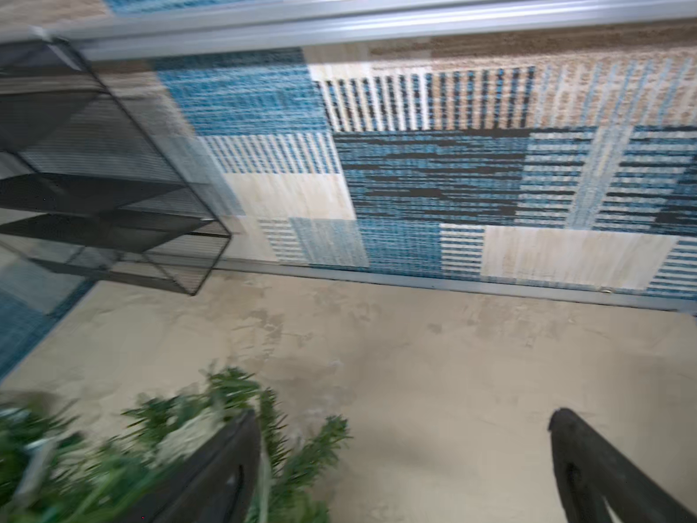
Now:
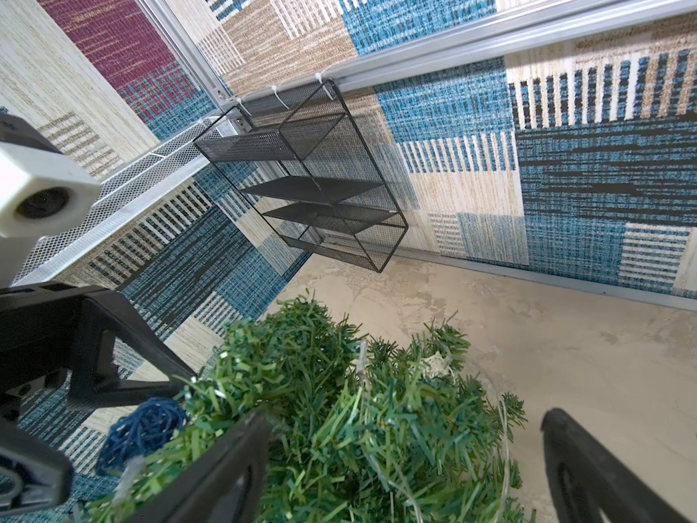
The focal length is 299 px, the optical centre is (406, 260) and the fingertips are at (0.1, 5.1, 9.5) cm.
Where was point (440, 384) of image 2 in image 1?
[162, 475]
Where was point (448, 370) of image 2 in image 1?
[218, 429]
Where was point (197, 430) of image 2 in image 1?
out of view
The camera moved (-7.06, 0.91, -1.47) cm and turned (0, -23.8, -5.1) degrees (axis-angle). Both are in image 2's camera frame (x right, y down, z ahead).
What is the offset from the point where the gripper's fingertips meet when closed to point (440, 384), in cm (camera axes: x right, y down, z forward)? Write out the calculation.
Same point in image 1: (162, 475)
Lens distortion: small
Corrected for the turn = (162, 475) rotated by (0, 23.8, 5.1) degrees = (310, 418)
Parallax in x = 310 - 440 = -130 px
Pixels from centre = 310 - 406 = -96 px
Depth = (focal length * move right - pixels from centre * move ahead) / parallax = (299 * (-7.06) - (-96) * (-1.47)) / (-130) = (-2110.94 - 141.12) / (-130) = -2252.06 / (-130) = 17.3 cm
Right of the camera: about 2.0 cm
Down from the camera: about 6.7 cm
From the fingertips = (right, down, depth) - fingertips = (2.0, 6.7, 17.3) - (0.1, 5.1, 9.5) = (1.9, 1.6, 7.8) cm
Between the fingers? no
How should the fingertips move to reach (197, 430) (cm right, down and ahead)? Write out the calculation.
Same point in image 1: out of view, so can't triangulate
Estimated depth: about 12.9 cm
Right of the camera: about -9.0 cm
Down from the camera: about 6.9 cm
From the fingertips = (right, down, depth) - fingertips = (-9.0, 6.9, 12.9) - (0.1, 5.1, 9.5) = (-9.1, 1.8, 3.4) cm
Between the fingers? no
